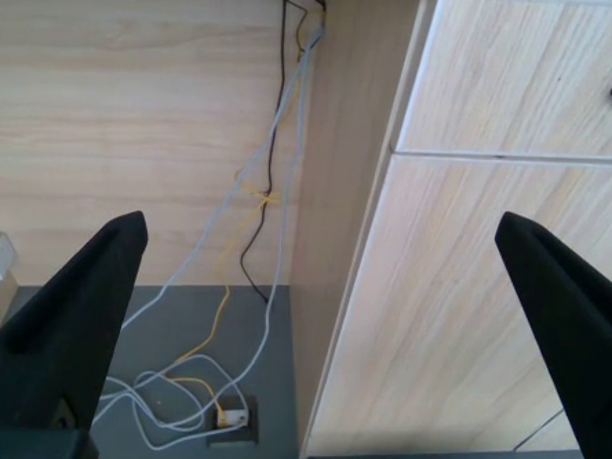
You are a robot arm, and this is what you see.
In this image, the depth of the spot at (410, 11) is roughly 34 centimeters.
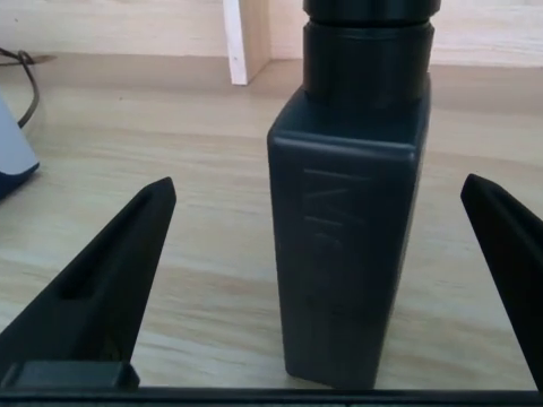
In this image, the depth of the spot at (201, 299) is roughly 17 centimeters.
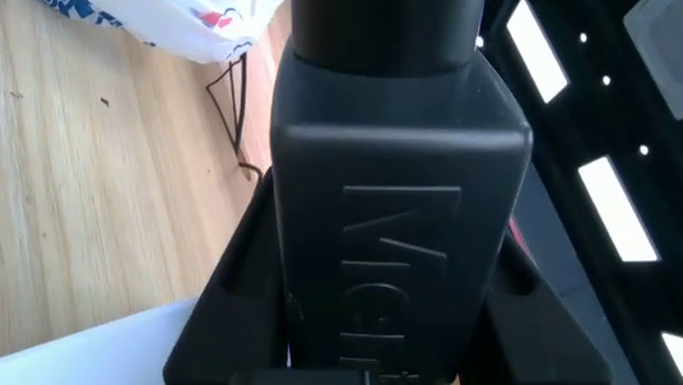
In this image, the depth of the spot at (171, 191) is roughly 27 centimeters.
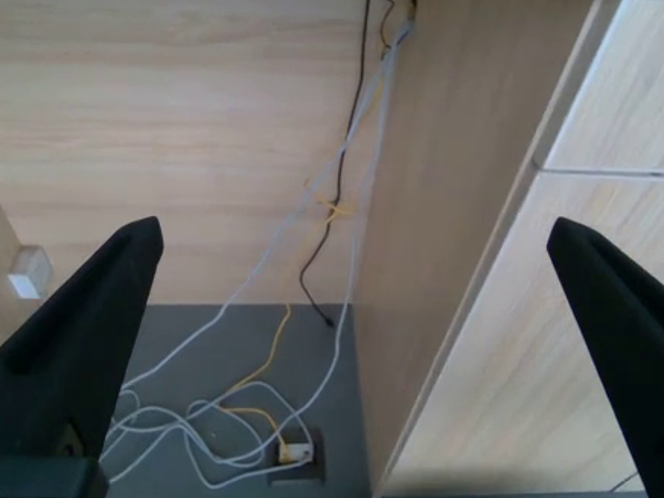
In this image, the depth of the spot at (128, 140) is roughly 89 centimeters.
